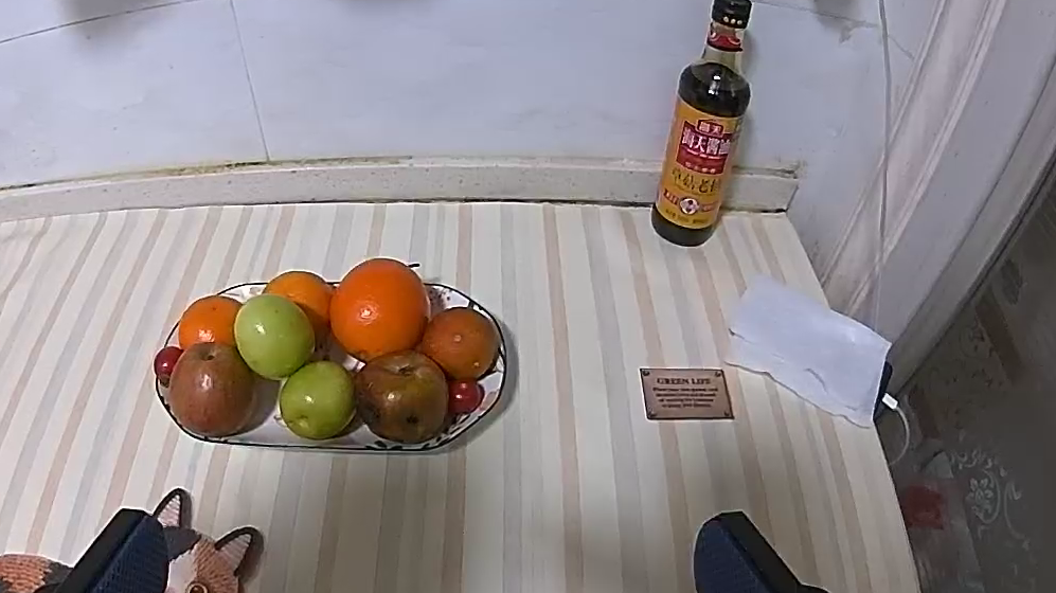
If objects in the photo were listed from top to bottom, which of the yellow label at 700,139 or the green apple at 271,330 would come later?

the green apple

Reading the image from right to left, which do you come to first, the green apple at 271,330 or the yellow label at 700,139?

the yellow label

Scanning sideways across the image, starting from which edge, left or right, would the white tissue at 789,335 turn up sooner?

right

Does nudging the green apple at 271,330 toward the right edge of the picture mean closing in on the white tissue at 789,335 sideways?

yes

